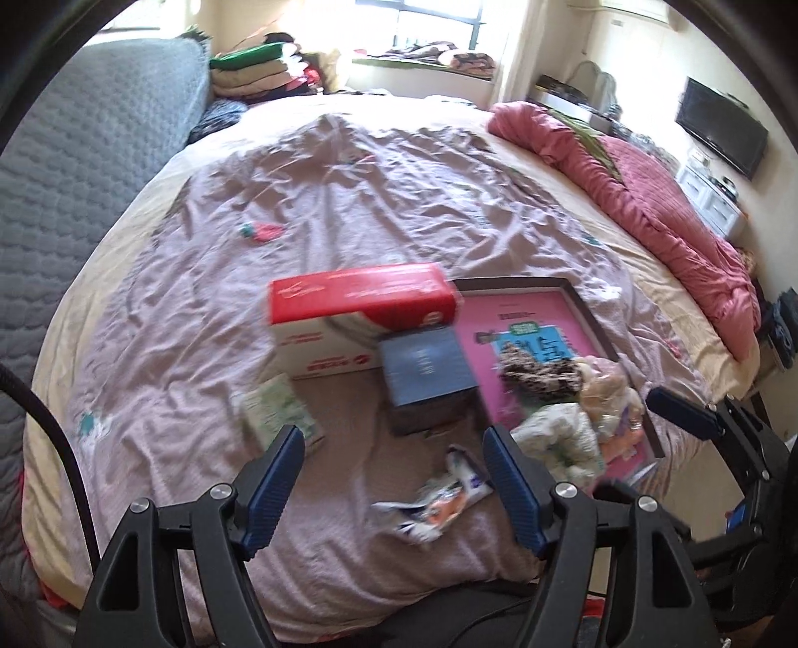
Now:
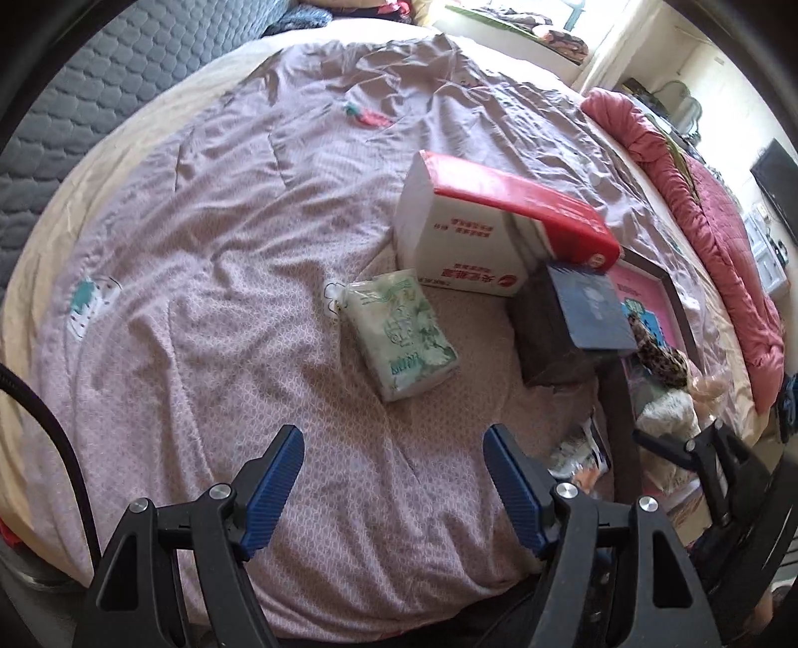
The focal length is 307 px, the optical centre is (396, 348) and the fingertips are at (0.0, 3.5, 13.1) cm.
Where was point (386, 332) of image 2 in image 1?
[263, 424]
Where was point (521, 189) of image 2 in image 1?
[347, 285]
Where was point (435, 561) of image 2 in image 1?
[325, 574]
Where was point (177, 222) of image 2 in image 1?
[137, 365]
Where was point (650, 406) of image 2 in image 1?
[514, 430]
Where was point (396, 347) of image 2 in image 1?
[271, 433]
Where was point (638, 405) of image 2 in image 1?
[512, 429]
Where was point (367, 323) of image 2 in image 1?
[252, 421]
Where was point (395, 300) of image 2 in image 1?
[267, 402]
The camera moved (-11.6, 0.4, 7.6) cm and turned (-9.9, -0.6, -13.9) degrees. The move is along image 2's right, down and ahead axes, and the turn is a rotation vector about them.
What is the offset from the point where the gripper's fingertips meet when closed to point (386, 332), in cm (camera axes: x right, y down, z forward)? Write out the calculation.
Match in image 1: (263, 424)
Lens distortion: too large to triangulate
Depth ≈ 18.0 cm
Right of the camera = (x − centre x) × depth ÷ focal length = (386 − 396) × 18.0 ÷ 307 = -0.6 cm
Down from the camera = (y − centre y) × depth ÷ focal length = (332 − 348) × 18.0 ÷ 307 = -0.9 cm
Offset = (right, down, depth) − fingertips = (-0.6, -0.9, 18.0) − (0.0, 3.5, 13.1) = (-0.6, -4.4, 4.9) cm
Between the fingers? no
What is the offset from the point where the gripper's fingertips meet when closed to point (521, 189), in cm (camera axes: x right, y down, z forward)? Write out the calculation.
Match in image 1: (347, 285)
Lens distortion: too large to triangulate
Depth ≈ 19.4 cm
Right of the camera ≈ 9.5 cm
Down from the camera ≈ -12.0 cm
Offset = (right, down, depth) − fingertips = (9.5, -12.0, 19.4) − (0.0, 3.5, 13.1) = (9.5, -15.5, 6.3) cm
Between the fingers? no
